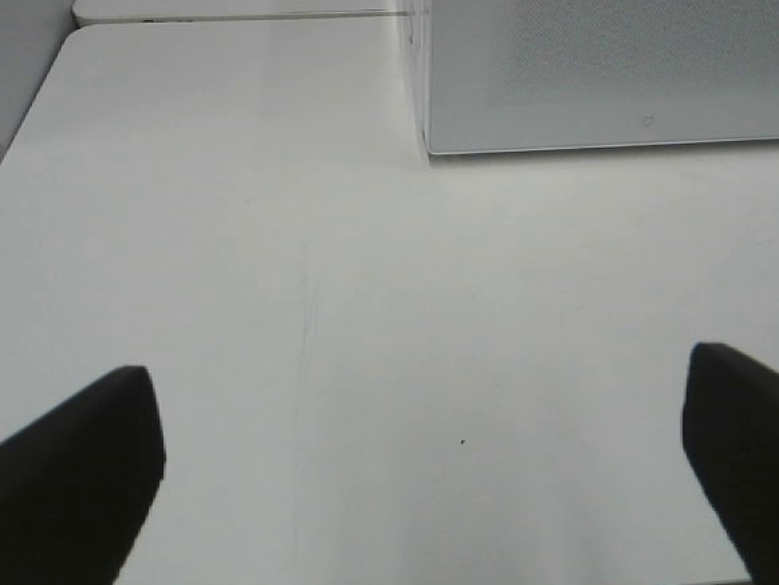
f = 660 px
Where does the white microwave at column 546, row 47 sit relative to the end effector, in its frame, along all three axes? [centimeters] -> right: 9.0 cm / up: 3.3 cm / forward: 38.3 cm
